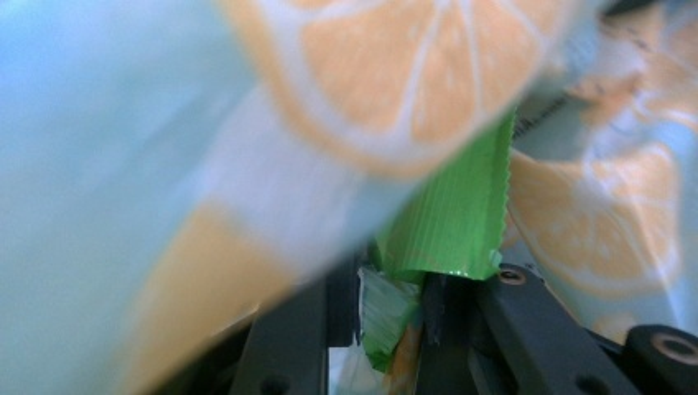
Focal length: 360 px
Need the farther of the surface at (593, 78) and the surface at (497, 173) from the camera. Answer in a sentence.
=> My answer is the surface at (593, 78).
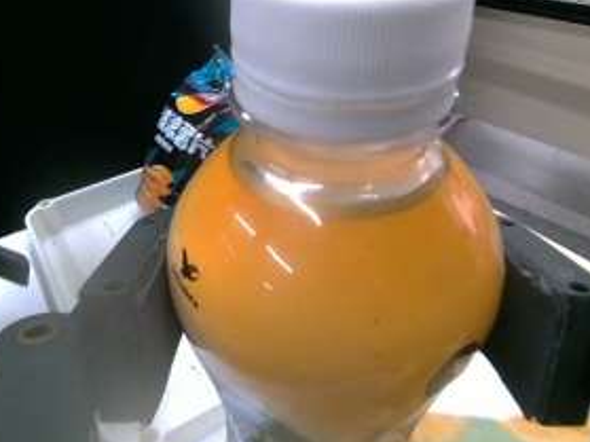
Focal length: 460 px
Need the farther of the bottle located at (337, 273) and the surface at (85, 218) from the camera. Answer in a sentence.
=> My answer is the surface at (85, 218).
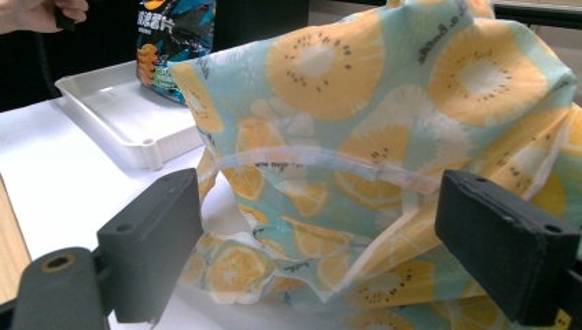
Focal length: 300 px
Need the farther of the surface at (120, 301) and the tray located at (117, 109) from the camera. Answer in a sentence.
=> My answer is the tray located at (117, 109).
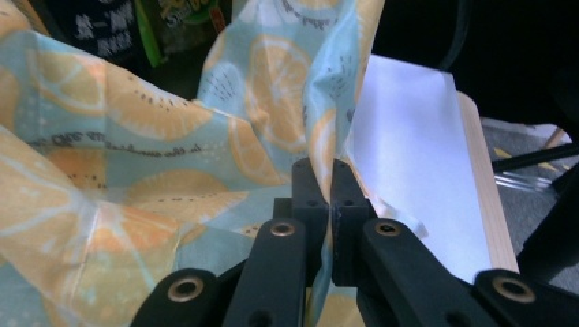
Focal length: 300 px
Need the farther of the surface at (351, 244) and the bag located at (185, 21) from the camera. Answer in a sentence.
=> My answer is the bag located at (185, 21).
